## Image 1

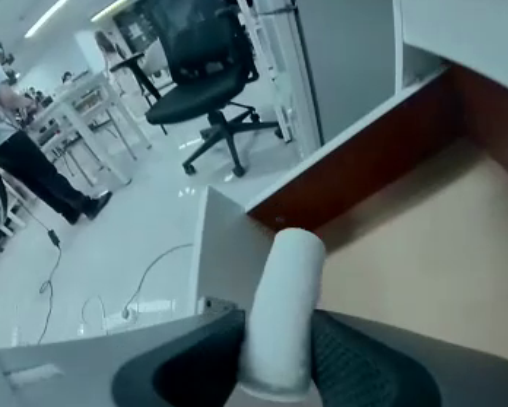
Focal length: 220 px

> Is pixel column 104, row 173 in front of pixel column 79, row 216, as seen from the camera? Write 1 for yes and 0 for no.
0
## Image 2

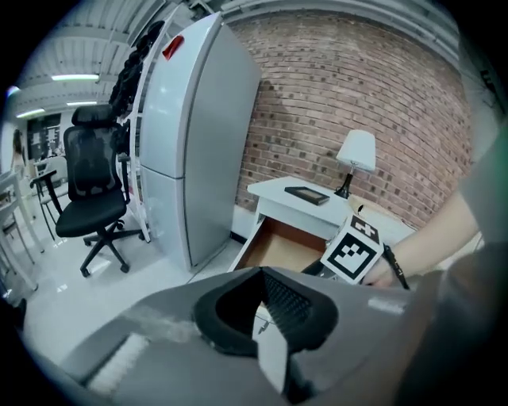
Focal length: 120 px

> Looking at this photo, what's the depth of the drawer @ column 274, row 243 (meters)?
0.49 metres
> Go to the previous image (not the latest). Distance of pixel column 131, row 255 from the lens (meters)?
1.10 metres
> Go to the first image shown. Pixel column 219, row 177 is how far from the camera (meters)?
1.27 metres
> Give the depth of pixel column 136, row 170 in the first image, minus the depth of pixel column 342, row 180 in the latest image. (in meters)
1.06 metres
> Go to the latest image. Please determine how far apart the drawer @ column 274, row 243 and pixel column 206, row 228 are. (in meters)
0.51 metres
